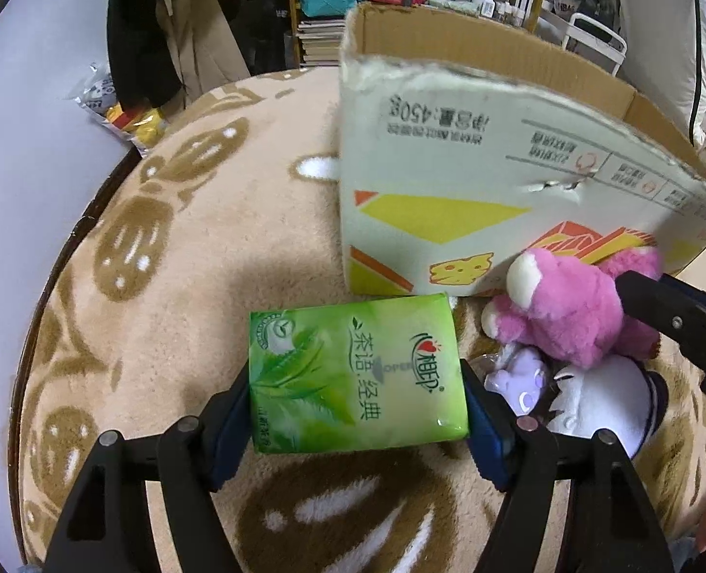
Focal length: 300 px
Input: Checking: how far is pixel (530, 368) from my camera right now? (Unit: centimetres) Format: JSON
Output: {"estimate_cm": 12.9}
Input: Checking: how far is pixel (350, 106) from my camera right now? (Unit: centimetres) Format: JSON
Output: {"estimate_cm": 6.1}
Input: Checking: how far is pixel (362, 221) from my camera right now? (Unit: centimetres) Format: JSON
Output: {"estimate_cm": 9.8}
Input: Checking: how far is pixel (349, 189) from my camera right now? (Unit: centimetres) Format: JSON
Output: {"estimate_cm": 8.6}
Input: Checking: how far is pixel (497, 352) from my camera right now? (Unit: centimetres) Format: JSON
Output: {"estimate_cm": 14.1}
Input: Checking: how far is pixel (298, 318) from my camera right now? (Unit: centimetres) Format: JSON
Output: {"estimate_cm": 10.2}
